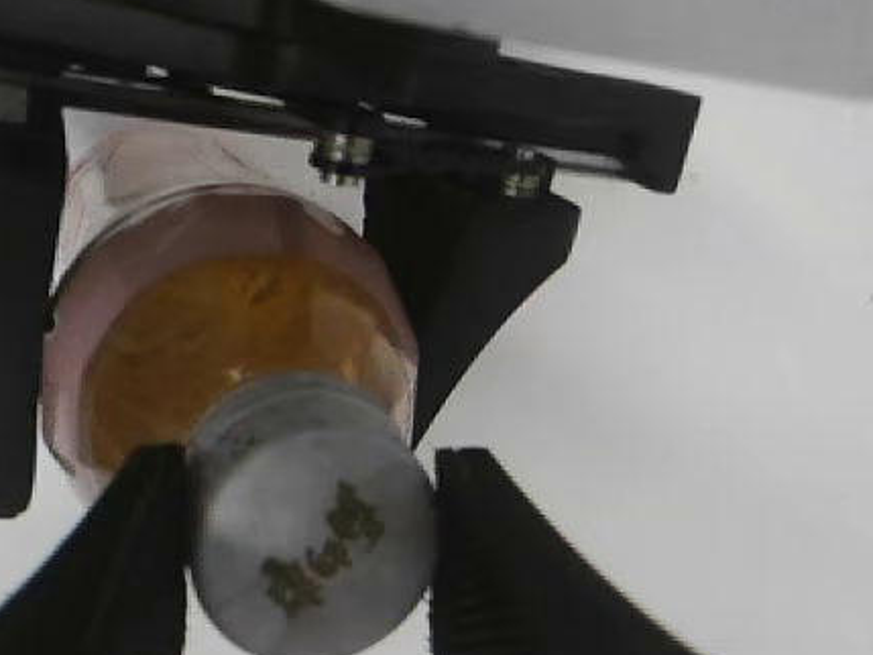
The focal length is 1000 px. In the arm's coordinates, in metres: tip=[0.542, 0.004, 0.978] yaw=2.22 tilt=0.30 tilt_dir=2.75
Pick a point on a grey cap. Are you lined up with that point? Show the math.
Grey cap: at (316, 521)
Where the gripper would land: (315, 529)
Error right in the image ≈ -0.004 m
Error up in the image ≈ 0.008 m
Image right, in the arm's axes = (cos(yaw), sin(yaw)) = (cos(2.22), sin(2.22)) = (-0.605, 0.797)
Image up, in the arm's axes = (-sin(yaw), cos(yaw)) = (-0.797, -0.605)
Move = error right * image right + error up * image up = -0.004 * (-0.605, 0.797) + 0.008 * (-0.797, -0.605) = (-0.004, -0.008) m
Target = tip + move = (0.542, 0.004) + (-0.004, -0.008) = (0.538, -0.004) m
Length of the move = sqrt((-0.004)^2 + (-0.008)^2) = 0.009 m
Lined up (within 0.02 m)? 0.009 < 0.02, so yes
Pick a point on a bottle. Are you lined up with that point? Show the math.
Bottle: at (230, 326)
Where the gripper would land: (315, 529)
Error right in the image ≈ -0.006 m
Error up in the image ≈ 0.020 m
Image right, in the arm's axes = (cos(yaw), sin(yaw)) = (cos(2.22), sin(2.22)) = (-0.605, 0.797)
Image up, in the arm's axes = (-sin(yaw), cos(yaw)) = (-0.797, -0.605)
Move = error right * image right + error up * image up = -0.006 * (-0.605, 0.797) + 0.020 * (-0.797, -0.605) = (-0.012, -0.017) m
Target = tip + move = (0.542, 0.004) + (-0.012, -0.017) = (0.530, -0.013) m
Length of the move = sqrt((-0.012)^2 + (-0.017)^2) = 0.021 m
Lined up (within 0.02 m)? 0.021 >= 0.02, so no
